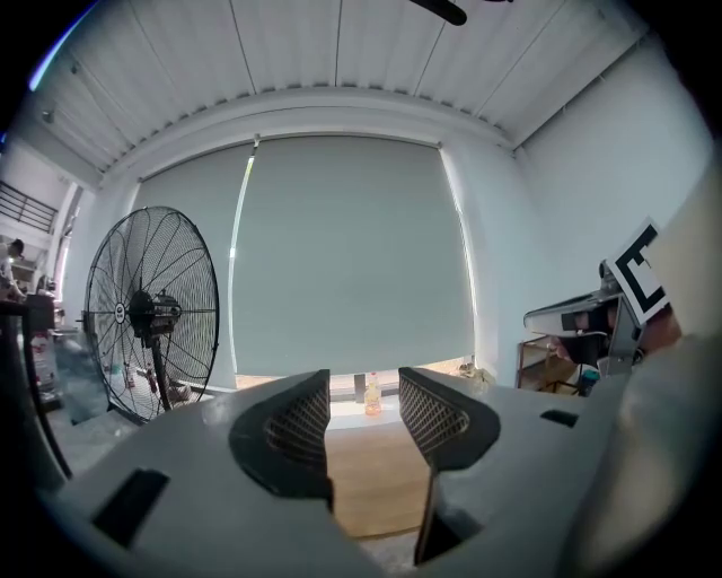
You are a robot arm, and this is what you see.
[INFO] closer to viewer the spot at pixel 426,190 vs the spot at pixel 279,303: The spot at pixel 279,303.
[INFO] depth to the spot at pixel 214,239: 993mm.
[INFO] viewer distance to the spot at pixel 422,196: 1242mm.
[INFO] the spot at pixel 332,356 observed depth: 1012mm.
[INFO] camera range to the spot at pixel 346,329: 1045mm.
